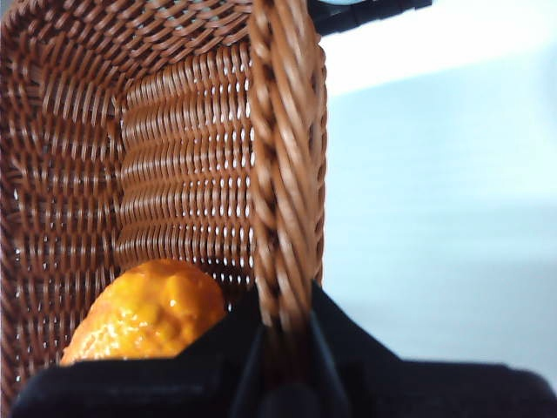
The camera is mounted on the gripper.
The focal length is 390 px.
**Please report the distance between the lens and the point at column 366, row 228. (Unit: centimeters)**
32.1 cm

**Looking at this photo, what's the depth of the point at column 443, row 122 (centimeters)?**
32.2 cm

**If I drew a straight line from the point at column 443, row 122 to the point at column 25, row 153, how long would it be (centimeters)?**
29.3 cm

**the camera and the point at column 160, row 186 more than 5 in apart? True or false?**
True

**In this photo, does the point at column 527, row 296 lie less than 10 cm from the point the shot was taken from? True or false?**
False

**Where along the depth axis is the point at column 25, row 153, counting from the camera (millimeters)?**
213 mm

